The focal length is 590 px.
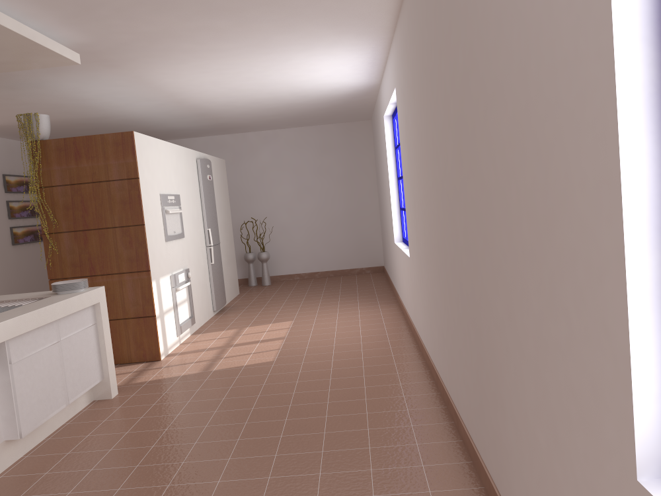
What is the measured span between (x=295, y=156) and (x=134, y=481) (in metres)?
7.32

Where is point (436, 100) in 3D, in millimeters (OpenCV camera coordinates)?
(514, -715, 2838)

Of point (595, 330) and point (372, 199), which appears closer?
point (595, 330)

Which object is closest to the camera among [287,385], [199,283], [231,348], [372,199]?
[287,385]

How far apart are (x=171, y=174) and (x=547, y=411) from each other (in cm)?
508

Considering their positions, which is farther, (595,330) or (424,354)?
(424,354)

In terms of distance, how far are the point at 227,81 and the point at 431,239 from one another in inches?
125

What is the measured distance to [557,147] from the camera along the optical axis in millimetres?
1275

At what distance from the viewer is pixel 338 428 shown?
3.23m

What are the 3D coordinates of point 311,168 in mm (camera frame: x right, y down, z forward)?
(-320, -1300, 9650)

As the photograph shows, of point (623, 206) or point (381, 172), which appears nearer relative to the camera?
point (623, 206)

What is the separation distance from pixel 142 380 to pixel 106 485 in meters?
1.82

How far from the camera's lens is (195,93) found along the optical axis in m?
6.13

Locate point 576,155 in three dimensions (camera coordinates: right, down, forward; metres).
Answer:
(0.49, -0.19, 1.17)

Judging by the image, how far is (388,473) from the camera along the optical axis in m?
2.65

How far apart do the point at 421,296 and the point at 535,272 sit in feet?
9.35

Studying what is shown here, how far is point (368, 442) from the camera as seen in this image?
302 cm

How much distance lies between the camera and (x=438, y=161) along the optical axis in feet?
9.67

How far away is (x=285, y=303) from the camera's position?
24.8ft

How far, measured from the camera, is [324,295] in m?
7.89

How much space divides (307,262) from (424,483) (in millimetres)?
7334

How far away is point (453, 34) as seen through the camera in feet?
7.48

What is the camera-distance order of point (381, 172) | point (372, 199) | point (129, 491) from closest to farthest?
point (129, 491)
point (381, 172)
point (372, 199)
